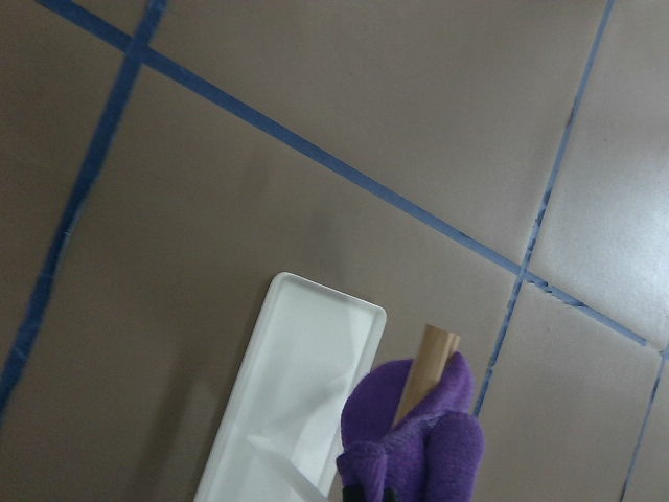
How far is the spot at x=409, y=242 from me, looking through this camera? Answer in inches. 16 inches
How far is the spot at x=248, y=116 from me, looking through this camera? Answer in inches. 13 inches
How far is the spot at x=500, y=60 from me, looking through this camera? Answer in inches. 18 inches
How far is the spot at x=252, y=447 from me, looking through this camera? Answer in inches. 14 inches
